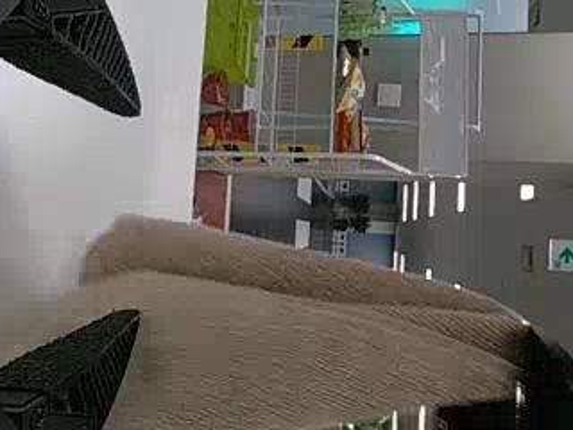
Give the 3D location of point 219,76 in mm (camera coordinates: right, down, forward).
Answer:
(-260, -540, 1508)

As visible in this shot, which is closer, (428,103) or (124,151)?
(124,151)

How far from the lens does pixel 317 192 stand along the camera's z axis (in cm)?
927.9

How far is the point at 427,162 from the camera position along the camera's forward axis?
1560mm

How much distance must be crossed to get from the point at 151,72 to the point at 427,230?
28.253ft

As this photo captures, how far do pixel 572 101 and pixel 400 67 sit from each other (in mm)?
876

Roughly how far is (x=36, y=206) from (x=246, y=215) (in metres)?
3.462

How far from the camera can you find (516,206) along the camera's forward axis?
158.42 inches

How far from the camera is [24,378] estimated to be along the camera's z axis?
114mm

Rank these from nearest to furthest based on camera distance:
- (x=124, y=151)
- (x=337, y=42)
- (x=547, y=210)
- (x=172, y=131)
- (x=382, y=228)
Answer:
1. (x=124, y=151)
2. (x=172, y=131)
3. (x=337, y=42)
4. (x=547, y=210)
5. (x=382, y=228)

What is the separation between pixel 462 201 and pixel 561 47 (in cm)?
431.8

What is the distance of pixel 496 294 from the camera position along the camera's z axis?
4.492 meters

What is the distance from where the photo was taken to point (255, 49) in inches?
63.98

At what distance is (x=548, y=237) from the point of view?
3.331 m

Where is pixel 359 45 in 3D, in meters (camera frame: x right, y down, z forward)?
(0.287, -0.669, 1.518)

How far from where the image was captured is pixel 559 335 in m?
3.092

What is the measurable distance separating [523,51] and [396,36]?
0.657 m

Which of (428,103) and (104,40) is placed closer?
(104,40)

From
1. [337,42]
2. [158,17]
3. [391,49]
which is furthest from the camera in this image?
[391,49]

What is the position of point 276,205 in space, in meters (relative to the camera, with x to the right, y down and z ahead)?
(-0.124, -0.129, 5.048)

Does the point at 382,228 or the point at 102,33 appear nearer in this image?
the point at 102,33

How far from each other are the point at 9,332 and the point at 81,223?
0.093 m

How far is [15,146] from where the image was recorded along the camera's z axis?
24.8cm
